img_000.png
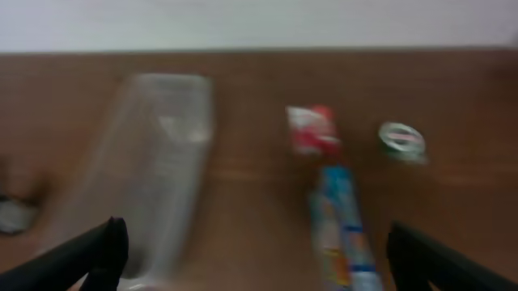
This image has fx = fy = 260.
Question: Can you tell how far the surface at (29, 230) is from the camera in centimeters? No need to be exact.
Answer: The camera is separated from the surface at (29, 230) by 40cm.

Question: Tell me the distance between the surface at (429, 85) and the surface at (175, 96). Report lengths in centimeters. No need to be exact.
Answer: The distance of the surface at (429, 85) from the surface at (175, 96) is about 49cm.

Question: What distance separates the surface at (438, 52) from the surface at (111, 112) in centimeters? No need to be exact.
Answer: Measured in 3D, the distance from the surface at (438, 52) to the surface at (111, 112) is 70cm.

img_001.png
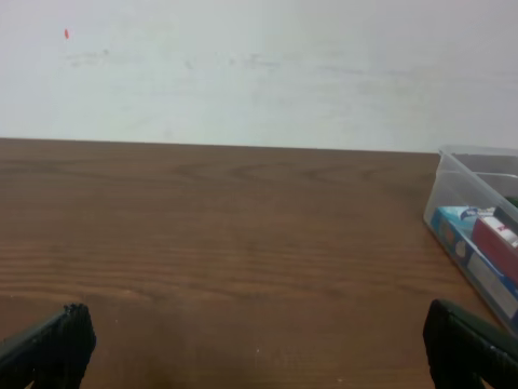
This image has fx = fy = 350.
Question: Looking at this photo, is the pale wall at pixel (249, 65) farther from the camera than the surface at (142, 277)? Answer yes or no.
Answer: Yes.

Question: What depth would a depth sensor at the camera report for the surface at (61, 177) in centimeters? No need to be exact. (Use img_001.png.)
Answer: Relative to the camera, the surface at (61, 177) sits at a depth of 48cm.

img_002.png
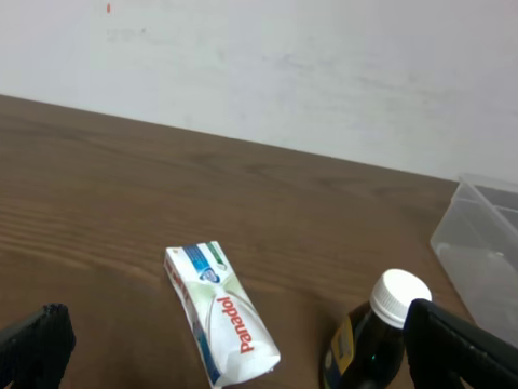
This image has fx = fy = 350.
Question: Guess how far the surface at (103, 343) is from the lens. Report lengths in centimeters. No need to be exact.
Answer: The camera's distance to the surface at (103, 343) comes out to 25cm.

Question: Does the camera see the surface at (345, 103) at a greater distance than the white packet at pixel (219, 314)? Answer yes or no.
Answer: Yes.

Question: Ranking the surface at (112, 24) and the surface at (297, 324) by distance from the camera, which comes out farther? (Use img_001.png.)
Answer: Of the two, the surface at (112, 24) and the surface at (297, 324), the farther is the surface at (112, 24).

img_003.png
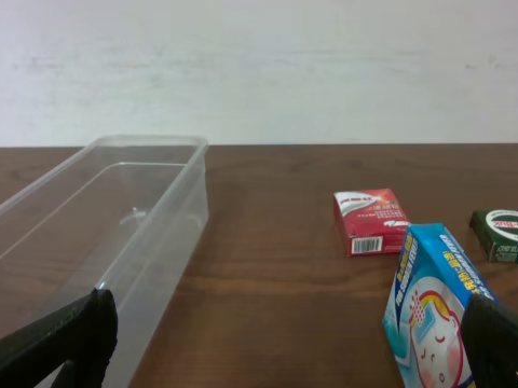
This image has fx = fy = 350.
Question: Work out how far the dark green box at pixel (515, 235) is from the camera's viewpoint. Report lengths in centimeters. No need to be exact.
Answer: The dark green box at pixel (515, 235) appears at a camera distance of 32cm.

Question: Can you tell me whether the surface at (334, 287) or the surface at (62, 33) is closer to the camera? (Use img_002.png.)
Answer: Of the surface at (334, 287) and the surface at (62, 33), nearest the camera position is the surface at (334, 287).

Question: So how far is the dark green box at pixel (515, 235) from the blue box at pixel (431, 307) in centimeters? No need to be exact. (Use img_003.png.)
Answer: Measured in 3D, the distance from the dark green box at pixel (515, 235) to the blue box at pixel (431, 307) is 20cm.

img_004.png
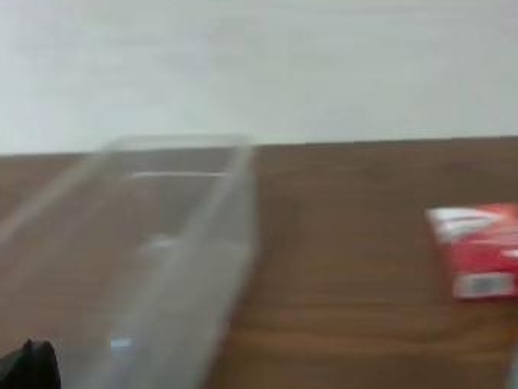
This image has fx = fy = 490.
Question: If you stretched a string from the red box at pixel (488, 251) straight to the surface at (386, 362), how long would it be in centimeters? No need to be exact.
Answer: Between the red box at pixel (488, 251) and the surface at (386, 362), the distance is 11cm.

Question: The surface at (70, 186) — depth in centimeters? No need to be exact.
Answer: The surface at (70, 186) is at a depth of 36cm.

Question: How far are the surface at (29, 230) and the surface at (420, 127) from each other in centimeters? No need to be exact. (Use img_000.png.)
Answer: The surface at (29, 230) and the surface at (420, 127) are 67cm apart.

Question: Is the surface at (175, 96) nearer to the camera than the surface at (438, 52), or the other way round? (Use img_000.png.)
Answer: When the surface at (438, 52) and the surface at (175, 96) are compared by distance to the camera, the closer is the surface at (175, 96).

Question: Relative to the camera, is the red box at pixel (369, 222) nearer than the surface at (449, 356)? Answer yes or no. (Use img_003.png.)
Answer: No.

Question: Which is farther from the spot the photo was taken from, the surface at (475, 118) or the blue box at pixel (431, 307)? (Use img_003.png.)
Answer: Of the surface at (475, 118) and the blue box at pixel (431, 307), the more remote from the camera is the surface at (475, 118).

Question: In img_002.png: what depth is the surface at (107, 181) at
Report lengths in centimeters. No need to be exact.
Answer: The surface at (107, 181) lies at roughly 43cm from the camera.

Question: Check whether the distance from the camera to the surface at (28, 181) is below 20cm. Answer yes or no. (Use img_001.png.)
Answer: No.

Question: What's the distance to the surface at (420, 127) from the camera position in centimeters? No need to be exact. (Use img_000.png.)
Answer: The depth of the surface at (420, 127) is 47cm.

